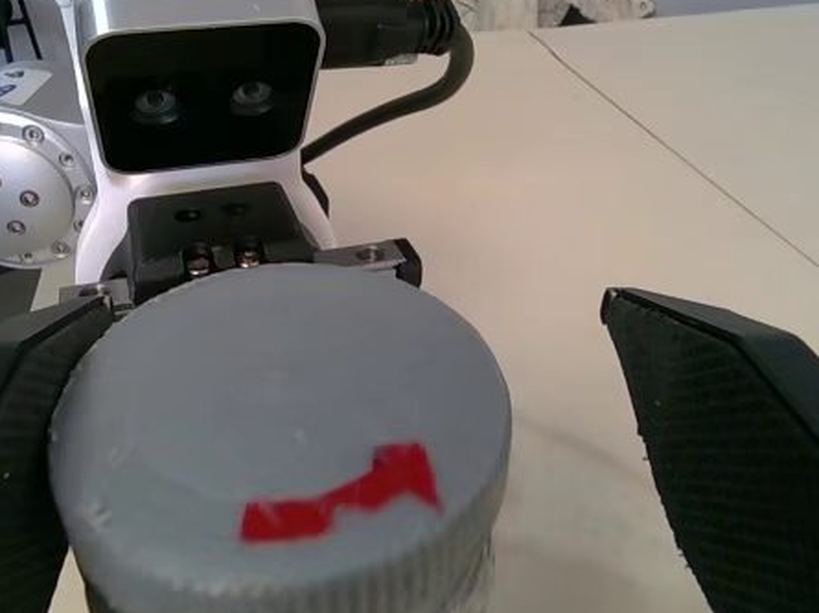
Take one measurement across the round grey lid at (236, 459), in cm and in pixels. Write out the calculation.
Real span ~ 4.4 cm
Opposite edges: (53, 476), (509, 436)
Apparent span = sqrt((509 - 53)**2 + (476 - 436)**2) = 458 px
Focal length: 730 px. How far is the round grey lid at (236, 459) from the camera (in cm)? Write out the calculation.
Distance from the camera = focal length * real span / apparent span = 730 * 4.4 / 458 = 7.0 cm
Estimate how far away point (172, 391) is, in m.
0.076
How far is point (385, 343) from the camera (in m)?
0.080
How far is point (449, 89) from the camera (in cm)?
19.8
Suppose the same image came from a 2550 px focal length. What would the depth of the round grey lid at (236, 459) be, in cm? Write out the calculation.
Distance from the camera = focal length * real span / apparent span = 2550 * 4.4 / 458 = 24.5 cm
